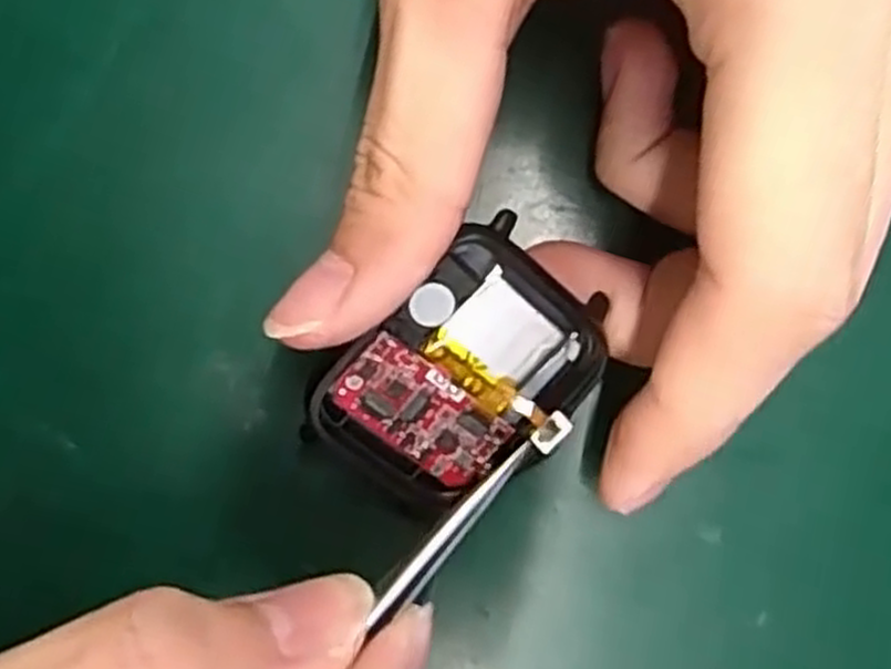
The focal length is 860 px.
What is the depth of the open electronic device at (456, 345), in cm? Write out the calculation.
Edges: (515, 214), (306, 435)
Physical span ≈ 5.0 cm
Apparent span = √((515 - 306)² + (435 - 214)²) = 304 px
Distance from the camera = focal length · physical span / apparent span = 860 · 5.0 / 304 = 14.1 cm
